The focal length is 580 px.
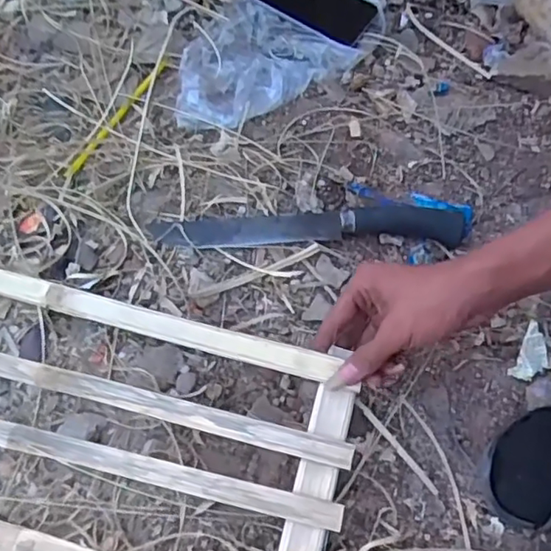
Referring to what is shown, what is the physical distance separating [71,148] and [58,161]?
2.0cm

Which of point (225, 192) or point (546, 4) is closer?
point (225, 192)

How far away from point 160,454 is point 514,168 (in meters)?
0.453

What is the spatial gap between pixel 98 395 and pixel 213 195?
0.227 metres

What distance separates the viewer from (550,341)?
0.510 meters

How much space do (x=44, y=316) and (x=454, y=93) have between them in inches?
19.28

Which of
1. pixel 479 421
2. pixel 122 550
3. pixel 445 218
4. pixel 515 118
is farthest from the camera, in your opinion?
pixel 515 118

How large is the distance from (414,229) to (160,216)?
24.5 cm

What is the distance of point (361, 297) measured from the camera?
44.6 cm

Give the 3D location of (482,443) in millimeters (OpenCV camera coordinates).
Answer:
(167, 136, 475)

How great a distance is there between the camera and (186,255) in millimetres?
541

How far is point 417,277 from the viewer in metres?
0.417

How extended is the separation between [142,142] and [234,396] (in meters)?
0.286

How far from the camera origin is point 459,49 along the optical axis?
697 mm

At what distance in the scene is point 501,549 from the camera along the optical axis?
0.441 metres

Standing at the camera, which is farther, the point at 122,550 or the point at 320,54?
the point at 320,54

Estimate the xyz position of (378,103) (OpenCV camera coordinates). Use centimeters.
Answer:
(11.2, -18.8, 64.1)

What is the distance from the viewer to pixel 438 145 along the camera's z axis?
0.619m

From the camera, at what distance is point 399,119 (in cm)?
63.1

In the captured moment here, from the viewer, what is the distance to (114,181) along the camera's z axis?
58.5 cm

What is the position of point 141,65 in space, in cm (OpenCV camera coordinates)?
(-15.2, -23.8, 65.9)

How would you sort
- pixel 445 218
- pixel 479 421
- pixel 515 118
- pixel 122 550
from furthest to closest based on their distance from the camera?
pixel 515 118, pixel 445 218, pixel 479 421, pixel 122 550

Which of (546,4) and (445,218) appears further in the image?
(546,4)
